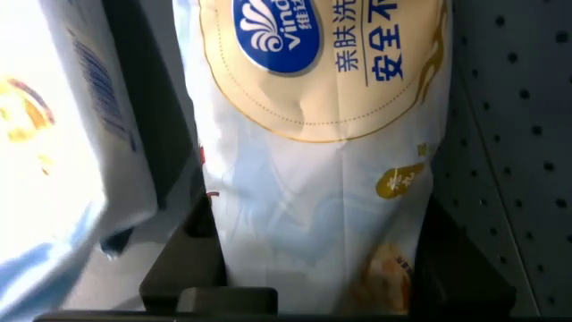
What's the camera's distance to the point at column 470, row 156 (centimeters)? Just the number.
22.8

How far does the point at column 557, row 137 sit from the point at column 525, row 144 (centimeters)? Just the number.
1.6

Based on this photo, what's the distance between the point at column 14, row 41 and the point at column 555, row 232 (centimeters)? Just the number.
29.3

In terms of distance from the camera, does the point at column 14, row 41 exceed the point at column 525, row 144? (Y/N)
N

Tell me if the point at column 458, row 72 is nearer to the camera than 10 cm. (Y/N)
N

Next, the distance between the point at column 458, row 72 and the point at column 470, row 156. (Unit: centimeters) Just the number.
6.5

